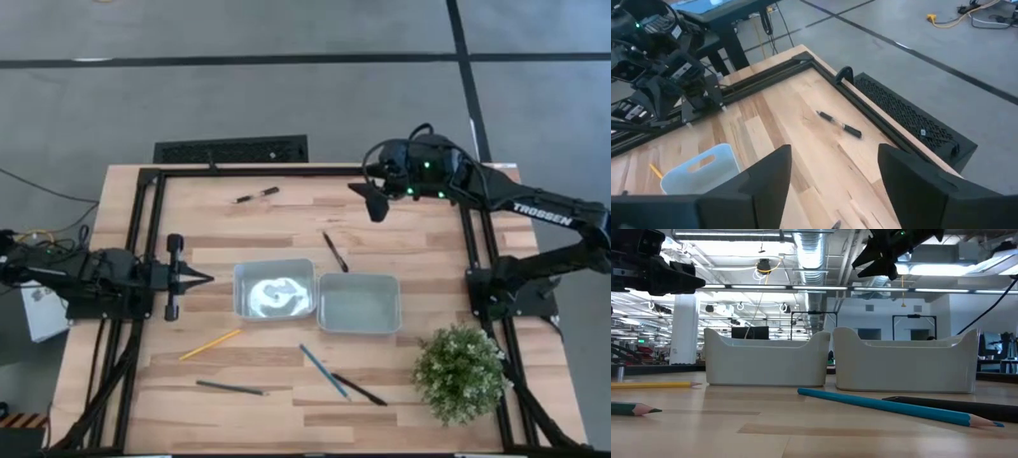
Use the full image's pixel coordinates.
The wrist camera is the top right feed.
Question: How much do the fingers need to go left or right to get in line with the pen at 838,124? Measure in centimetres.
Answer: Right 4.5 cm.

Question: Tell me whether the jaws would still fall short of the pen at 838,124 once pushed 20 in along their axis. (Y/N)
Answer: N.

